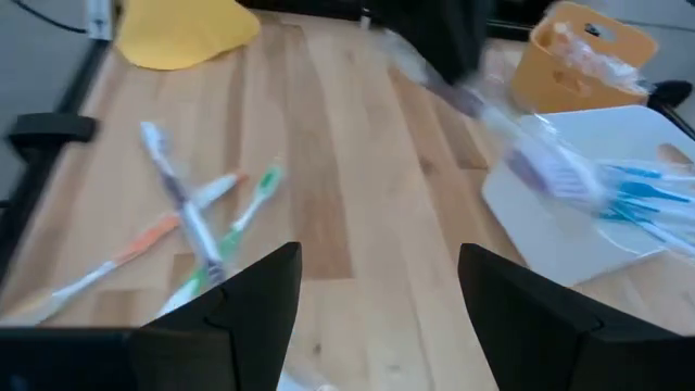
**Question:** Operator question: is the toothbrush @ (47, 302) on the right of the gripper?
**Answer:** no

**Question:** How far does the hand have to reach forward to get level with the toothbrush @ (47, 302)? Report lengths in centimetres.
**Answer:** 8.8

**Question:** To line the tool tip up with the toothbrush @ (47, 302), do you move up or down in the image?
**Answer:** down

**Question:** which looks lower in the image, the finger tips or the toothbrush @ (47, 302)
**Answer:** the toothbrush @ (47, 302)

